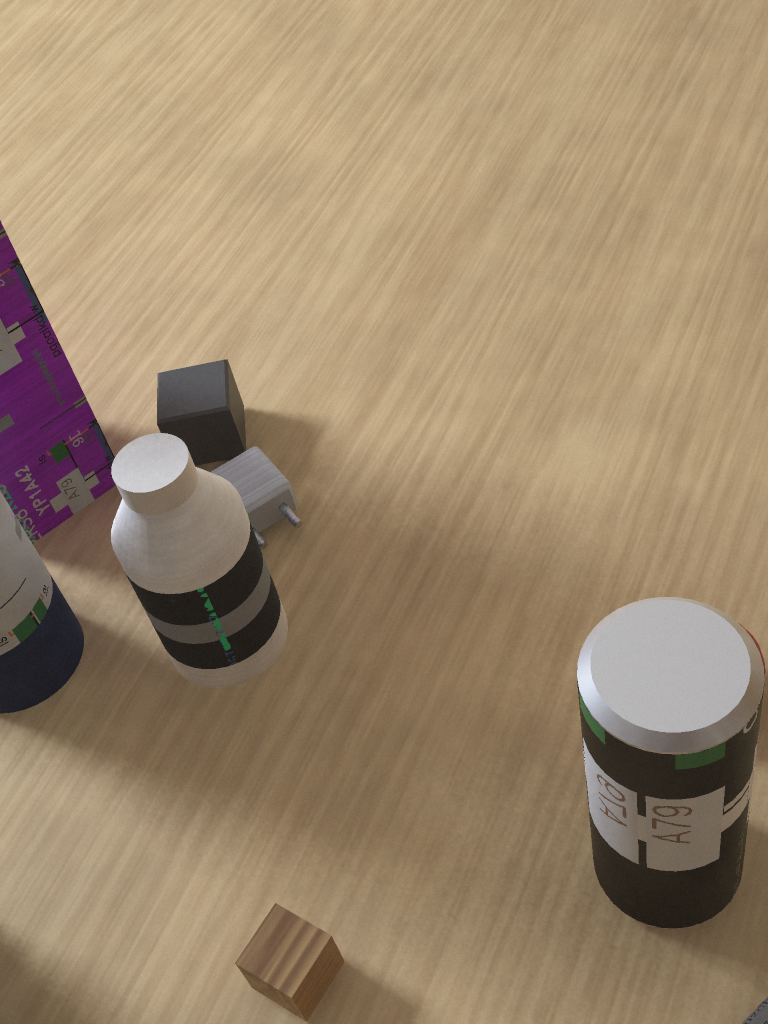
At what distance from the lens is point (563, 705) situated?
0.516 metres

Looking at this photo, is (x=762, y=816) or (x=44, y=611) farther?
(x=44, y=611)

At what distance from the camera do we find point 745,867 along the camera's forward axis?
461mm

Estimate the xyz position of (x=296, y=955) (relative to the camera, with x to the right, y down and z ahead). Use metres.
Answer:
(-0.030, 0.154, 0.442)

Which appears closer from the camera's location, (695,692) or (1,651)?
(695,692)

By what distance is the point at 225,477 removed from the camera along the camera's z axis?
1.969 ft

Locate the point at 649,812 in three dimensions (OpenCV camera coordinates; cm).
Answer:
(8.0, 9.0, 38.3)

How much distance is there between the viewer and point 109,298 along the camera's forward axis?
2.413 ft

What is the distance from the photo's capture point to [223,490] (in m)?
0.500

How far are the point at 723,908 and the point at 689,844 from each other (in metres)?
0.067

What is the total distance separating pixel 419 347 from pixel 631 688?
1.104ft

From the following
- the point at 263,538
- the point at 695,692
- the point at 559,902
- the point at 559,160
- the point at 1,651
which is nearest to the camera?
the point at 695,692

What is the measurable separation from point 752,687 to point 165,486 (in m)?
0.223

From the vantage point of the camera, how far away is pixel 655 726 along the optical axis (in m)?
0.354

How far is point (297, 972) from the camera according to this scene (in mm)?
438

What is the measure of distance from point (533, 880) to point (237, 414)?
0.902 feet

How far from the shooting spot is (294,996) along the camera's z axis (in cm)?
43.4
